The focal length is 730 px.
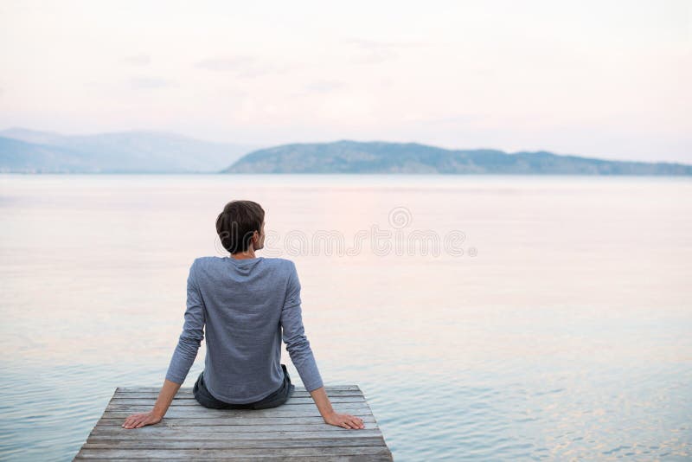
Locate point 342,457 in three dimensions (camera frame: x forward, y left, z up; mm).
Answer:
(4461, 18, -1376)

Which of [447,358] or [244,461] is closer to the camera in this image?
[244,461]

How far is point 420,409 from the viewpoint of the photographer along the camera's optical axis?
31.9 feet

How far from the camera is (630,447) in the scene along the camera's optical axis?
8859 millimetres

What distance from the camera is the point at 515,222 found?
47.6 meters

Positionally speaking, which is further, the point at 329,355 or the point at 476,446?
the point at 329,355

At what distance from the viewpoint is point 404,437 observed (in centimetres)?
880

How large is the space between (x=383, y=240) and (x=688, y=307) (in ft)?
62.1

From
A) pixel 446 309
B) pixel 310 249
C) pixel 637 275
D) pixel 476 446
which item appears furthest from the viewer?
pixel 310 249

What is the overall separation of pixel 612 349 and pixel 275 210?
47480mm

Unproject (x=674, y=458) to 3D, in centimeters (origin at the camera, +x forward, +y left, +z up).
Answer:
(852, -381, -264)

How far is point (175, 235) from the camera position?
3494 cm

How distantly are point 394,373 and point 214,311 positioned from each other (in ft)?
22.8

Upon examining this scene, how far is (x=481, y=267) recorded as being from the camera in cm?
2452

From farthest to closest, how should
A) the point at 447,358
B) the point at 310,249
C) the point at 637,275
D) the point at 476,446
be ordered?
the point at 310,249, the point at 637,275, the point at 447,358, the point at 476,446

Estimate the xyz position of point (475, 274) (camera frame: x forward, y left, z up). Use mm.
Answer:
(22859, -4030, -1361)

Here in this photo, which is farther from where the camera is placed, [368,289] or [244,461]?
[368,289]

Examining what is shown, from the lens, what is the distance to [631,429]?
940 cm

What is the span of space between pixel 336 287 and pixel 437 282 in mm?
3137

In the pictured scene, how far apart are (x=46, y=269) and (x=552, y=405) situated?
57.8 ft

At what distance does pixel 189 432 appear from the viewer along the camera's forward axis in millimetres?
4801

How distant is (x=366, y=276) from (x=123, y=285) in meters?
7.14

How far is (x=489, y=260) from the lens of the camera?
26500 mm
